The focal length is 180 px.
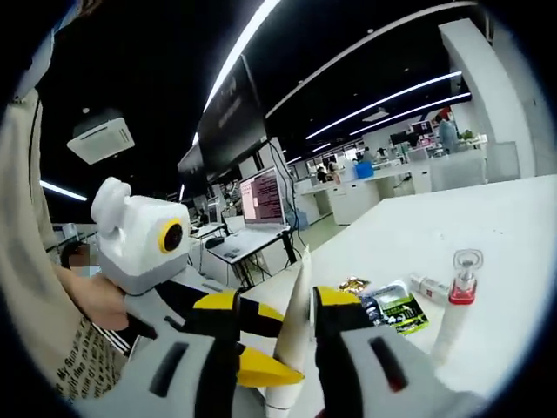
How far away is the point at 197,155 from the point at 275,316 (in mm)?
1373

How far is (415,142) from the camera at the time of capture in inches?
134.90

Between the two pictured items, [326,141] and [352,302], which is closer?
[352,302]

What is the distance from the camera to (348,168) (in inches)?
109.04

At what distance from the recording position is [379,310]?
10.73 inches

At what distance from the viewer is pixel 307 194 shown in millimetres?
3842

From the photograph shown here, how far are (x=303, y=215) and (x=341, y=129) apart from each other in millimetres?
3257

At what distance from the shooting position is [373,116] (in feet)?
14.365

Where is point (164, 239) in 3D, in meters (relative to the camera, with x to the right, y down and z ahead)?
(-0.077, 0.021, 0.107)

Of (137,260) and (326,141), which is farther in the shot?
(326,141)

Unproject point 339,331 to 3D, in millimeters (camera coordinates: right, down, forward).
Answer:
(26, 51, 61)

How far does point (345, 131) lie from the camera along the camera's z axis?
4.999 metres

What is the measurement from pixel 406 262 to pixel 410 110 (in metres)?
5.718

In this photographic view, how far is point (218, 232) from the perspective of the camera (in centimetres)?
154.4

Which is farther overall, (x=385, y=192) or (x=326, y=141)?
(x=326, y=141)

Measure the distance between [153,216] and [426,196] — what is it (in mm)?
1123

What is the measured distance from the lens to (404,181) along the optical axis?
12.725 feet

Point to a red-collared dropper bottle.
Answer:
[453, 305]
